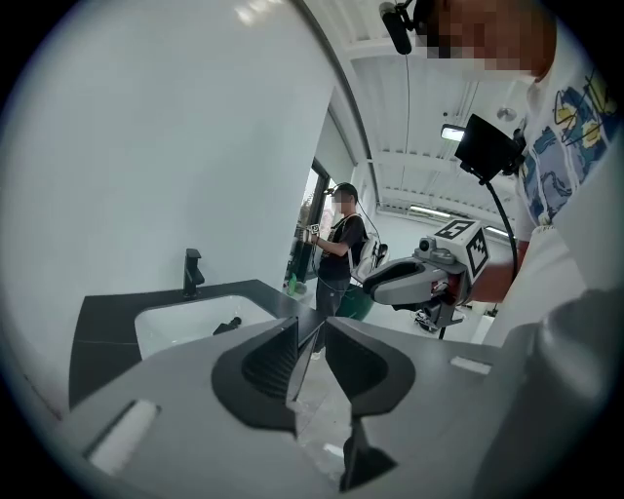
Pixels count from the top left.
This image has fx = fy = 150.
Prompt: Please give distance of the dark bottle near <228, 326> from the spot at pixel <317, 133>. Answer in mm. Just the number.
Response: 1344

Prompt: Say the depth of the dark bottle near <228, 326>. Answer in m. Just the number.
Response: 0.48

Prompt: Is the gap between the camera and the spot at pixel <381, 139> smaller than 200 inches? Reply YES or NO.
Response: YES.

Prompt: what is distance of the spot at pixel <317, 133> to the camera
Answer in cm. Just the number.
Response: 97

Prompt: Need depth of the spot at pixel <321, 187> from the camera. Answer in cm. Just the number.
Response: 168

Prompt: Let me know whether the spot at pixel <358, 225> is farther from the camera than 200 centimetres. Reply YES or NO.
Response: NO.

